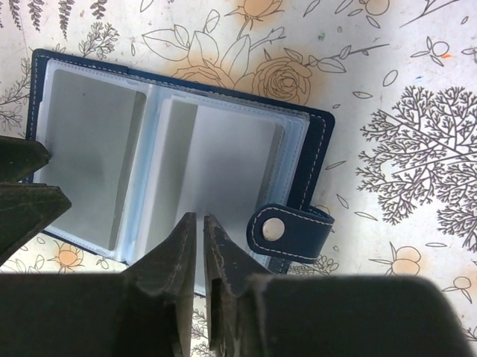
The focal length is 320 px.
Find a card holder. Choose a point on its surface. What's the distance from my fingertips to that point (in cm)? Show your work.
Where the fingertips would meet: pixel (199, 221), depth: about 14.9 cm
Card holder: pixel (166, 148), depth: about 15.4 cm
Forward = object depth - fingertip depth = 15.4 - 14.9 = 0.5 cm
Right of the fingertips: about -1.6 cm
Down from the fingertips: about -3.4 cm
Total distance = sqrt(forward^2 + right^2 + down^2) = sqrt(0.5^2 + (-1.6)^2 + (-3.4)^2) = 3.8 cm
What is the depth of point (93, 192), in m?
0.170
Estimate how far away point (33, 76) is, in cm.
17.7
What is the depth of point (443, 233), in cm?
13.7
